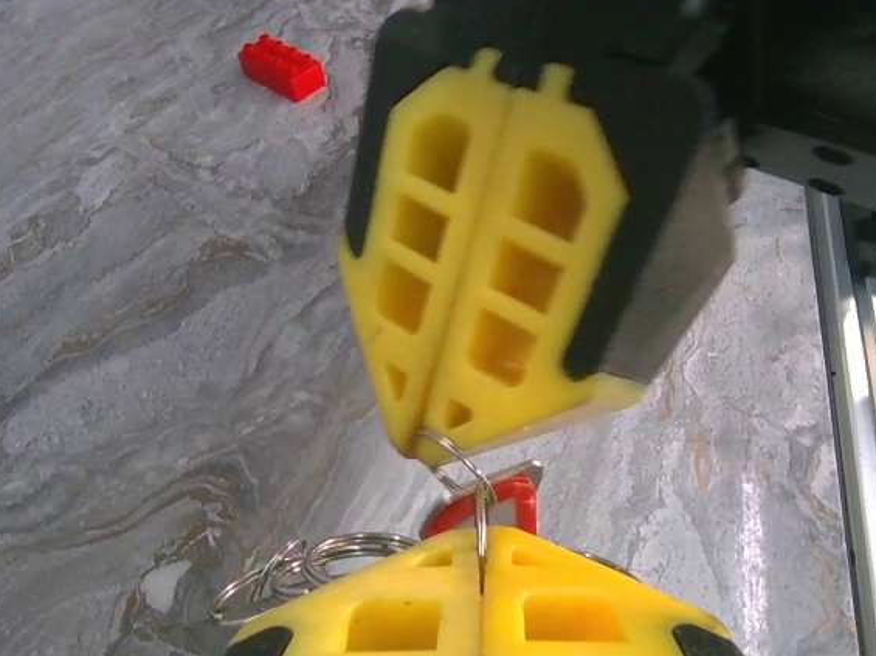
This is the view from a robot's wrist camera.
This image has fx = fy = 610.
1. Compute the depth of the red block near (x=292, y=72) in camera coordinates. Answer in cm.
45.2 cm
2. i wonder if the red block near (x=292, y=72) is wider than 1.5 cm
Yep
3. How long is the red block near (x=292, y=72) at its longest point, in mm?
69 mm
